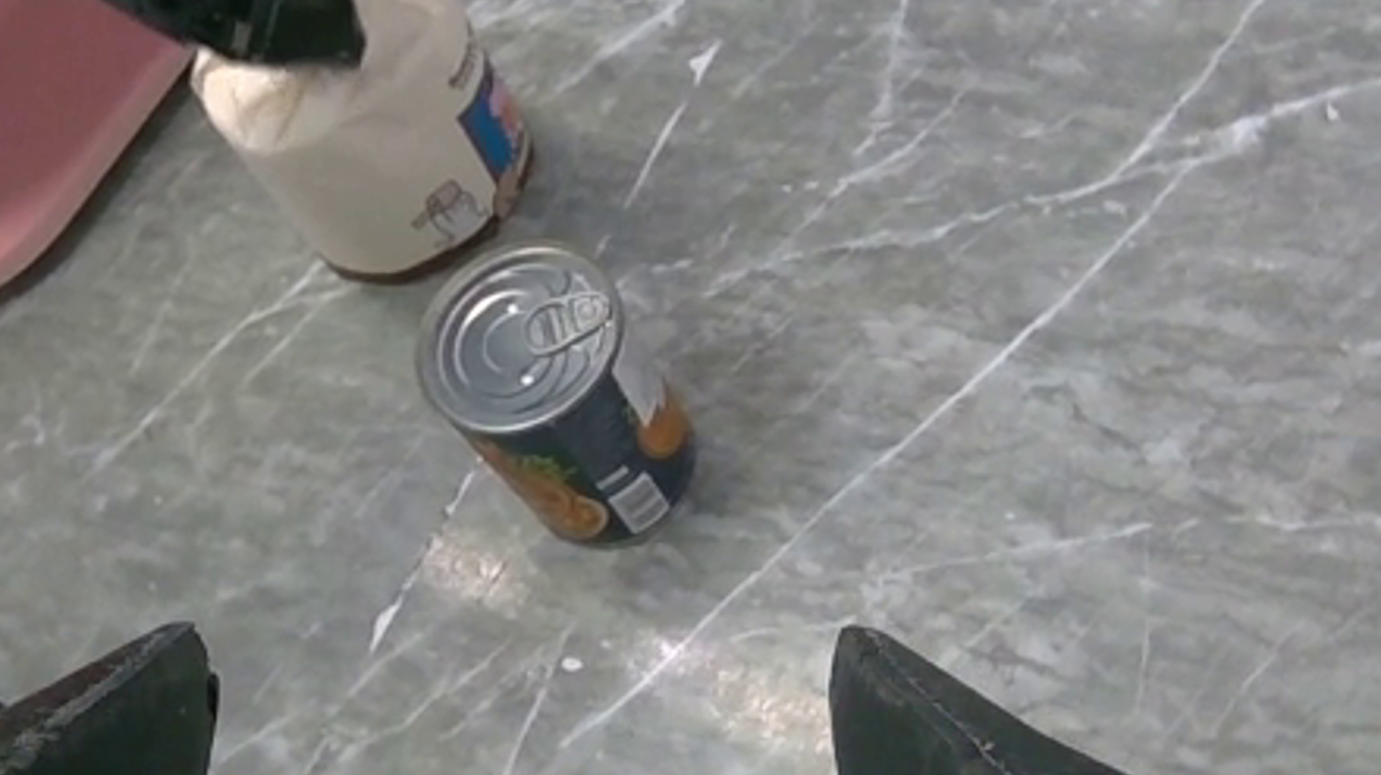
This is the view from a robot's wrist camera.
the tin can @ (x=531, y=368)_width: 6.5 centimeters
nearest pick (the cream-wrapped roll @ (x=393, y=158), the tin can @ (x=531, y=368)): the tin can
the tin can @ (x=531, y=368) longest dimension: 12.1 centimeters
